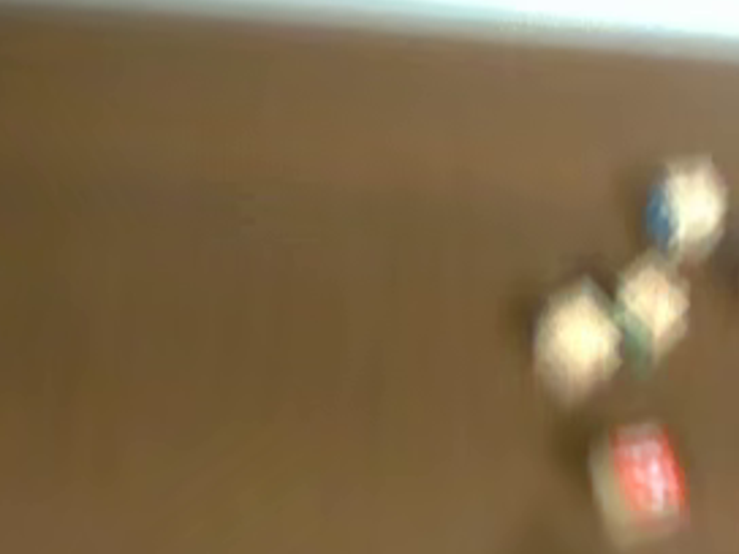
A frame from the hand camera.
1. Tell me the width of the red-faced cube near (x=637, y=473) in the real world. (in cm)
4.0 centimeters
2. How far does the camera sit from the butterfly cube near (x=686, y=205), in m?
0.504 meters
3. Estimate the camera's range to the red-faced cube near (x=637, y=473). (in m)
0.416 meters
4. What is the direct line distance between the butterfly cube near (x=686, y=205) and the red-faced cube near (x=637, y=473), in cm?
16.7 centimeters
